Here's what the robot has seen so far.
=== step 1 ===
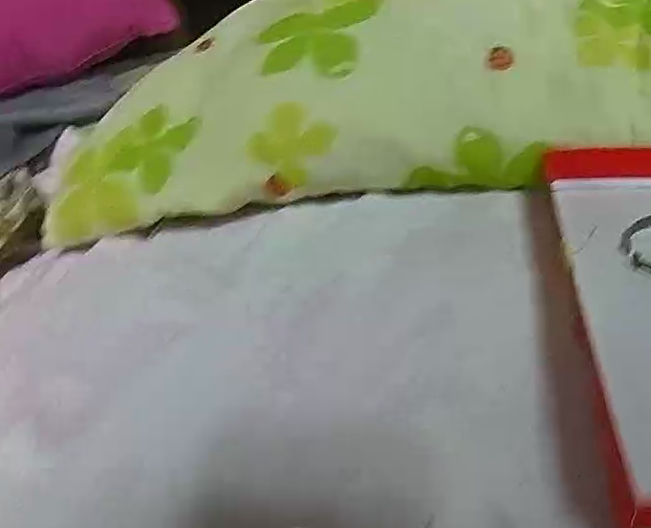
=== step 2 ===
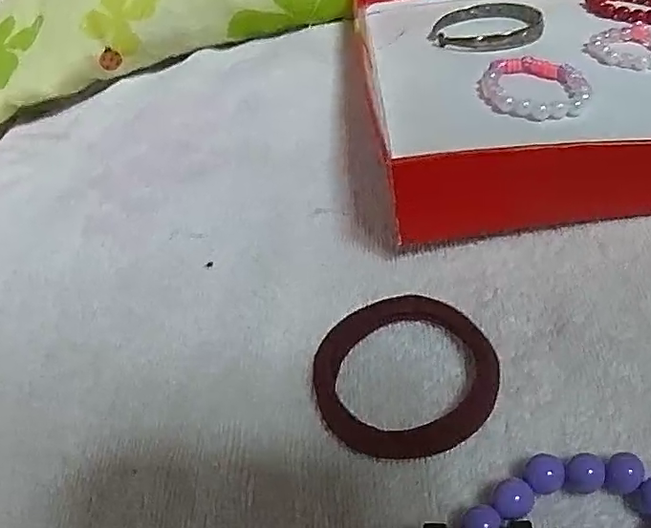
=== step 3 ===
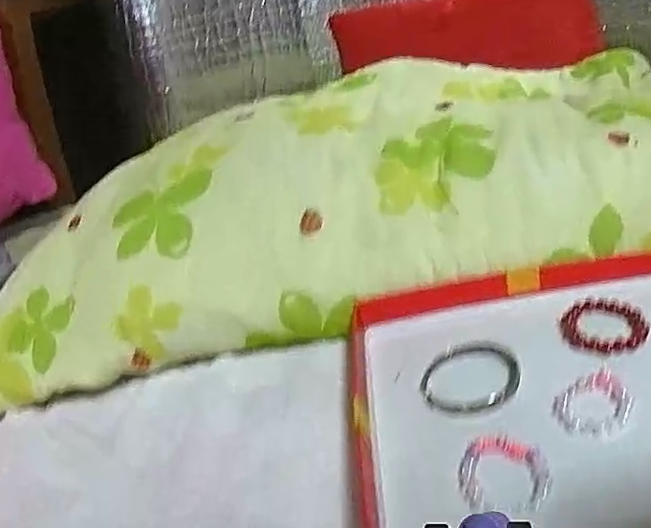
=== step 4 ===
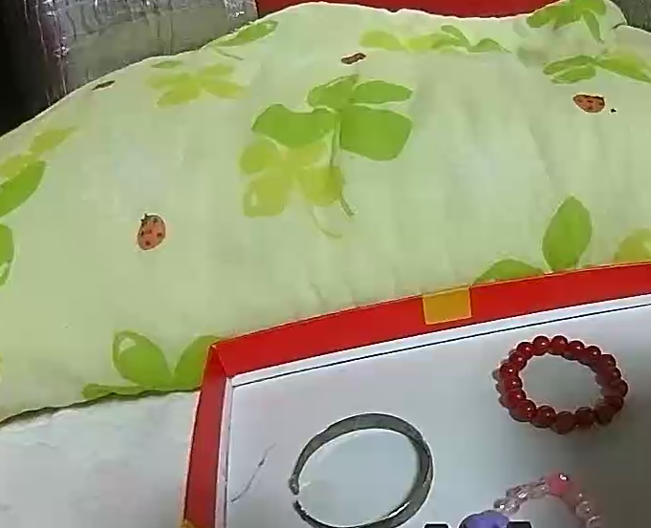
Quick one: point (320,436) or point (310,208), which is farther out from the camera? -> point (310,208)
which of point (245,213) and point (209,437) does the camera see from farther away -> point (245,213)
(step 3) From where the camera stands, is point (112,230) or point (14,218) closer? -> point (112,230)
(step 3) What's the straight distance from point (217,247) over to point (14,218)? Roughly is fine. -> 17 inches
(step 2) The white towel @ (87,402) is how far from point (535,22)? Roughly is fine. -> 11 inches
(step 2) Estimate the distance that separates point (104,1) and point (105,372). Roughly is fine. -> 13 inches
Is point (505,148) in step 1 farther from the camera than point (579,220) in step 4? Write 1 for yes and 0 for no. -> 1
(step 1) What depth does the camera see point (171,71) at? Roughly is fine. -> 19 inches
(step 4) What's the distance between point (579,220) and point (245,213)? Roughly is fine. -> 7 inches
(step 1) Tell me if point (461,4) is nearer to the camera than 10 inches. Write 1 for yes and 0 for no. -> 0
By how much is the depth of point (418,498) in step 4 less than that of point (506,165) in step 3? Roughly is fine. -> 9 inches
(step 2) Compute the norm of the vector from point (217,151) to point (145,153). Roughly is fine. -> 2 inches
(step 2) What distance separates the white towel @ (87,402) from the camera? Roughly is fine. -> 7 inches
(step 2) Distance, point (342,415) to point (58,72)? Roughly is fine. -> 15 inches
